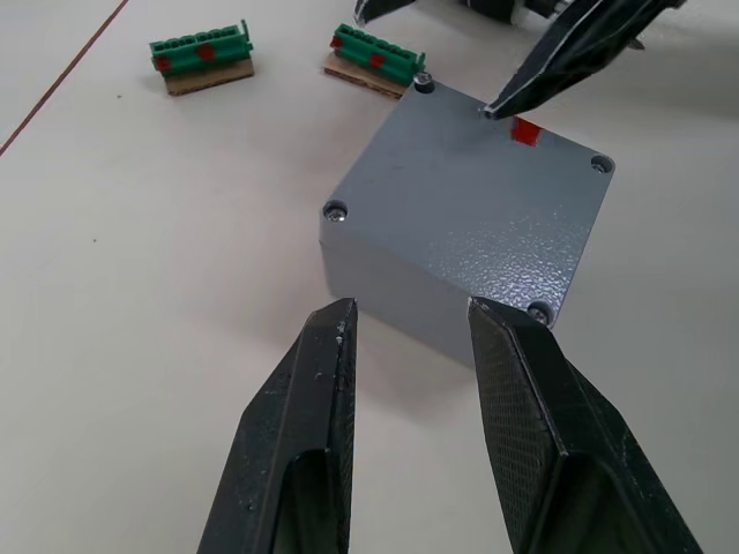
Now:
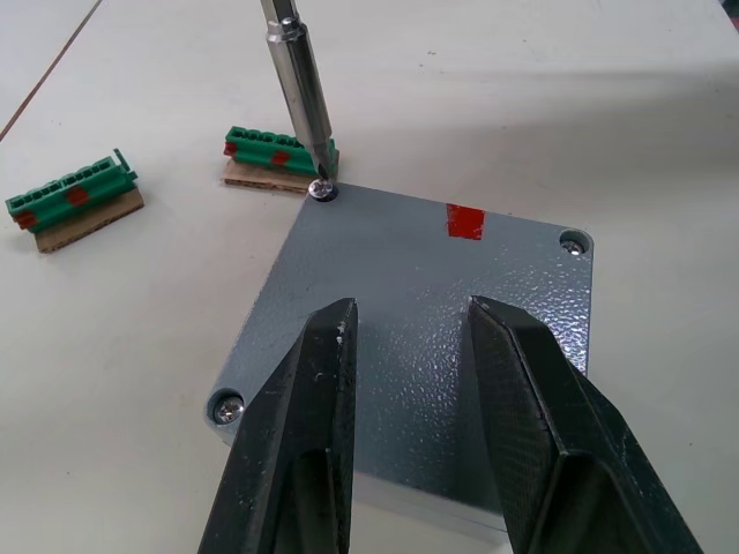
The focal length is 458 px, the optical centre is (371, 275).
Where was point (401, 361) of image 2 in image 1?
[460, 213]
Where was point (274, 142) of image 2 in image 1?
[374, 45]
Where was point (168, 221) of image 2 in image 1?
[272, 92]
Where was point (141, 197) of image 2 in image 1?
[252, 67]
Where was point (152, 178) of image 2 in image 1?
[264, 53]
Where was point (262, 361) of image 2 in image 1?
[366, 190]
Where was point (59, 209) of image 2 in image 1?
[189, 61]
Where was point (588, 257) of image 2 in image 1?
[608, 177]
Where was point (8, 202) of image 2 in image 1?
[152, 45]
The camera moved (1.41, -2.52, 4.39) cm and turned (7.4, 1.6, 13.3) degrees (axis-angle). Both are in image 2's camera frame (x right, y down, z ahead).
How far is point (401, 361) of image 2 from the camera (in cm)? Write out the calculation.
Match in image 1: (460, 213)
Lens distortion: small
With the camera's turn undone = (460, 213) rotated by (-7.4, -1.6, -13.3) degrees = (436, 255)
Parallax in y = 255 - 361 = -106 px
Pixels from centre = 255 - 275 = -20 px
Depth = (focal length * move down - pixels from centre * move ahead) / parallax = (458 * (-2.52) - (-20) * 4.39) / (-106) = (-1154.16 - (-87.8)) / (-106) = -1066.36 / (-106) = 10.1 cm
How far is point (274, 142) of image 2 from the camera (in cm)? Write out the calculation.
Match in image 1: (374, 45)
Lens distortion: small
With the camera's turn undone = (374, 45) rotated by (-7.4, -1.6, -13.3) degrees = (318, 121)
Parallax in x = 318 - 274 = 44 px
Pixels from centre = 318 - 371 = -53 px
Depth = (focal length * move right - pixels from centre * move ahead) / parallax = (458 * 1.41 - (-53) * 4.39) / 44 = (645.78 - (-232.67)) / 44 = 878.45 / 44 = 20.0 cm
